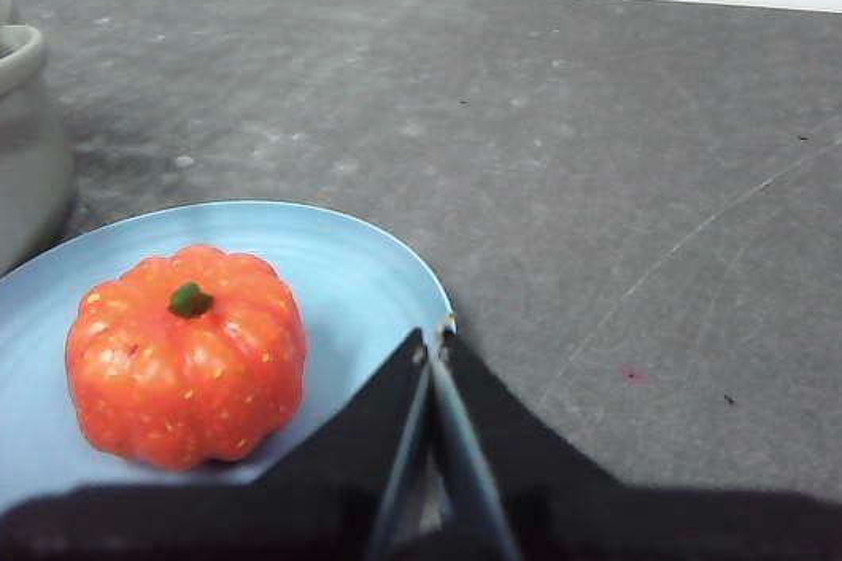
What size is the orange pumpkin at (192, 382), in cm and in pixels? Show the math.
Physical size: about 7.4 cm
Opposite edges: (161, 258), (211, 458)
Size in pixels = sqrt((211 - 161)^2 + (458 - 258)^2) = 206 px
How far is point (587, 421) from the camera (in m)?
0.274
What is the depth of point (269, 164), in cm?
44.2
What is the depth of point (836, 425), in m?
0.273
